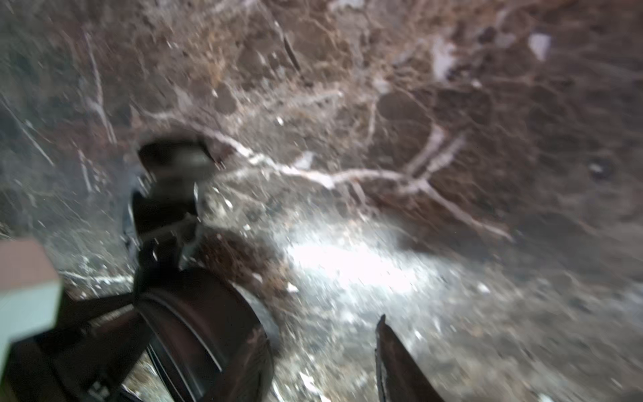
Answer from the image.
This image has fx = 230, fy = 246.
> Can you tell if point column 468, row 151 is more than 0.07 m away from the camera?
Yes.
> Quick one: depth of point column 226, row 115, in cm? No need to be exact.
About 14 cm.
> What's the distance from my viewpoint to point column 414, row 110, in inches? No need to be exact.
About 4 in.
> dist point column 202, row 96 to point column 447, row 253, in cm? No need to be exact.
About 17 cm.
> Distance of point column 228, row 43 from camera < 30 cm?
Yes.
